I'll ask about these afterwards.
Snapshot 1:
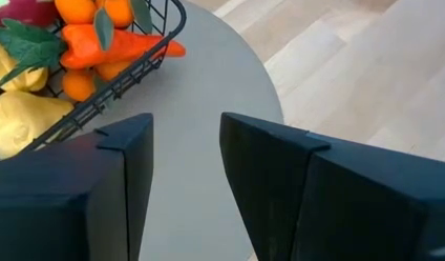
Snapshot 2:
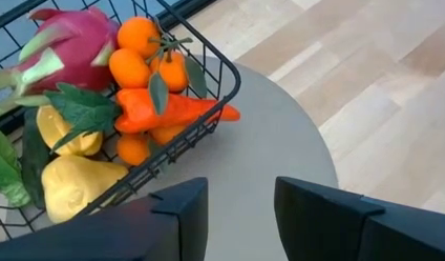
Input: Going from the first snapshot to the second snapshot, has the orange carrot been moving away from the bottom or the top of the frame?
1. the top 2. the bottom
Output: 1
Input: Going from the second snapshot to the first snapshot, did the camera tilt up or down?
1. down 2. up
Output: 1
